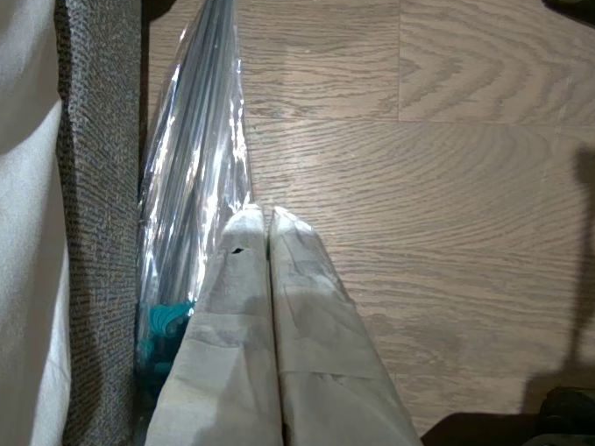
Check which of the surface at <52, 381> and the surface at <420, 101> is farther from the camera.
The surface at <420, 101>.
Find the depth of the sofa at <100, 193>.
Depth: 0.332 m.
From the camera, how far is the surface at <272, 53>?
The depth is 0.617 m.
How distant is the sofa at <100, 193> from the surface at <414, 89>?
About 0.402 m apart.
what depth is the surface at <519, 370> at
It's about 0.624 m away.
